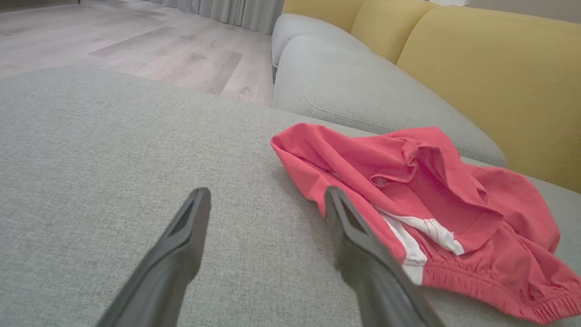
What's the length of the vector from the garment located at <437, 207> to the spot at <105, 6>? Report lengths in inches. 124.1 inches.
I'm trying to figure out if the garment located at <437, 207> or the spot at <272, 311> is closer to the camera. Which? The spot at <272, 311>.
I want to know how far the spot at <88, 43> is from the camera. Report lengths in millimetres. 1530 millimetres.
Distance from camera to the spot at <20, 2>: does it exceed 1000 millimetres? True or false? True.
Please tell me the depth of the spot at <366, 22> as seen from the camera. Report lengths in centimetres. 225.7 centimetres.
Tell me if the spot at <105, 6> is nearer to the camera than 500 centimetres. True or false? True.
